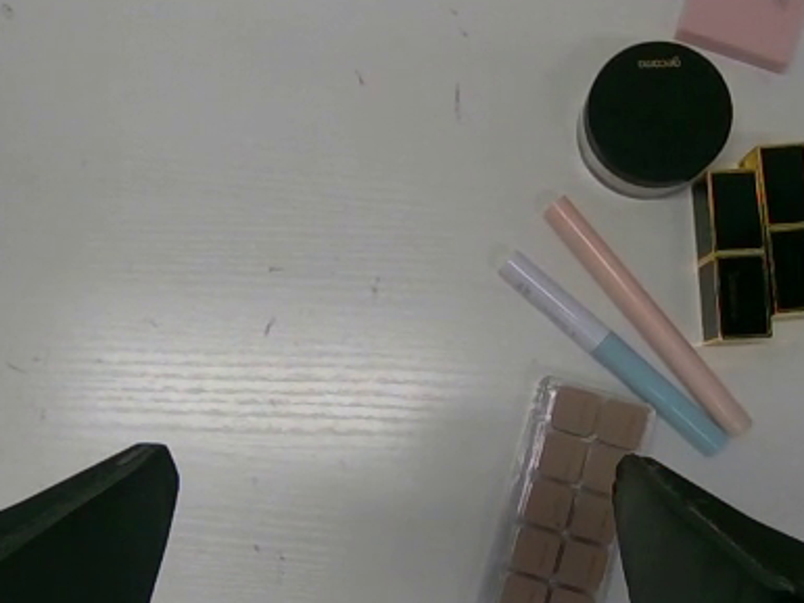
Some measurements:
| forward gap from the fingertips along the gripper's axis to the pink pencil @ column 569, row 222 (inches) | 8.0 |
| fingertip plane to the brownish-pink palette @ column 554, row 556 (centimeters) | 8.1 |
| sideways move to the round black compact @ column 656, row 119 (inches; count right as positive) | 4.1 |
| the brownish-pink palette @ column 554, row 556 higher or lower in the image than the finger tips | lower |
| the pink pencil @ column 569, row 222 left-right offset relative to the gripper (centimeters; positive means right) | 7.0 |
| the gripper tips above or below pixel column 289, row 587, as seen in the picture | above |
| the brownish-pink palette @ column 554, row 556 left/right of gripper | right |
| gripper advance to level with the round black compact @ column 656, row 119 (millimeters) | 223 |
